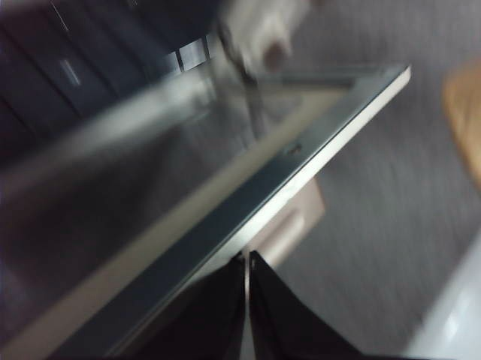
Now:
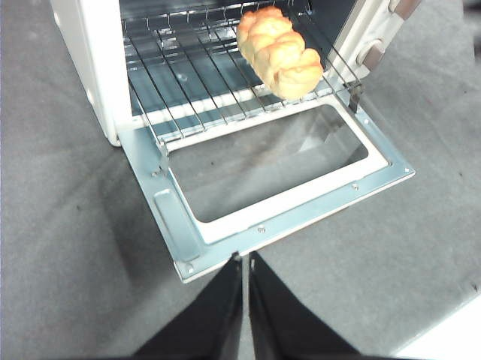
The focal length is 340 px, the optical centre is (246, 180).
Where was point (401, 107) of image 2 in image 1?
hidden
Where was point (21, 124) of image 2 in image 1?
out of view
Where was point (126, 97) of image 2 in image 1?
out of view
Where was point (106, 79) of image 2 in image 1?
out of view
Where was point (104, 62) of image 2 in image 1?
out of view
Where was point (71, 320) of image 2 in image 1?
out of view
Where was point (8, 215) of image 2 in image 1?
out of view
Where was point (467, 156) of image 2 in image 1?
[412, 151]
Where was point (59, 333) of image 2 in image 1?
out of view
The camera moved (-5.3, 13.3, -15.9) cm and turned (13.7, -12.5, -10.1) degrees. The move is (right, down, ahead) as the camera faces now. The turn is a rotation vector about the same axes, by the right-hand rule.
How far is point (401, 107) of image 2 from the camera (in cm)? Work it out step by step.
Same point in image 1: hidden, so can't triangulate
Estimated depth ≈ 52.4 cm
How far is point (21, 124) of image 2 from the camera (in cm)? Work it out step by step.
Same point in image 1: out of view, so can't triangulate
Estimated depth ≈ 37.2 cm
